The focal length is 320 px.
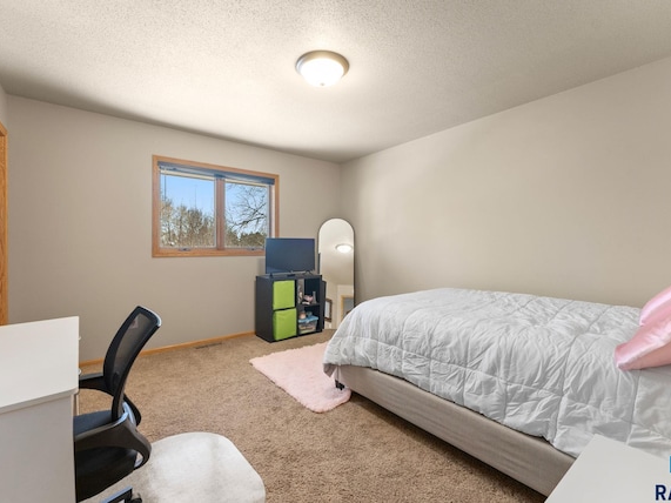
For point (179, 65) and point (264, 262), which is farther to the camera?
point (264, 262)

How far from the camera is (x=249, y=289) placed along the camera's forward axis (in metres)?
4.15

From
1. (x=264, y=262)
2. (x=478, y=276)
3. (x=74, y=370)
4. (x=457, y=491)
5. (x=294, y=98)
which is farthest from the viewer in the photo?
(x=264, y=262)

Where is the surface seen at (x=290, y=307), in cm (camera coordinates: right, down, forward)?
(-57, 71, 402)

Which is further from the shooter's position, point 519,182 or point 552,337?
point 519,182

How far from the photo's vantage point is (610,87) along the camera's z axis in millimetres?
2537

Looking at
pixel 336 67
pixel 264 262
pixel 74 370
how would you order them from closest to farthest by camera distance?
pixel 74 370 < pixel 336 67 < pixel 264 262

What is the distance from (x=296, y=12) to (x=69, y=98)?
92.0 inches

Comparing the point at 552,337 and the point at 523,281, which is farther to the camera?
the point at 523,281

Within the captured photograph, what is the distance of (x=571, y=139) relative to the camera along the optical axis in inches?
108

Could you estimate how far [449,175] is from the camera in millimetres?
3631

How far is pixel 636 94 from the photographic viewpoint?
95.5 inches

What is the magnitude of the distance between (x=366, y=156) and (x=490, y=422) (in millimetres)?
3829

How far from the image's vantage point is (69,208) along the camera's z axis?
2997 millimetres

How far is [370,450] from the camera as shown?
185 centimetres

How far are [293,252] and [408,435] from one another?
2.69 meters

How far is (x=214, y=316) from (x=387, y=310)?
2.46m

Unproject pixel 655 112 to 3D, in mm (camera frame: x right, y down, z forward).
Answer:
(2327, -1015, 2354)

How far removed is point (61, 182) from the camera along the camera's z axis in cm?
295

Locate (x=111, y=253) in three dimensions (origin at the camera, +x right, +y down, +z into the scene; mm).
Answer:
(-2287, 18, 3216)

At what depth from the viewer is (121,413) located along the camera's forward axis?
121 centimetres

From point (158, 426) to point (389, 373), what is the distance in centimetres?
156

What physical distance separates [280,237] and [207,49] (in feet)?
8.24
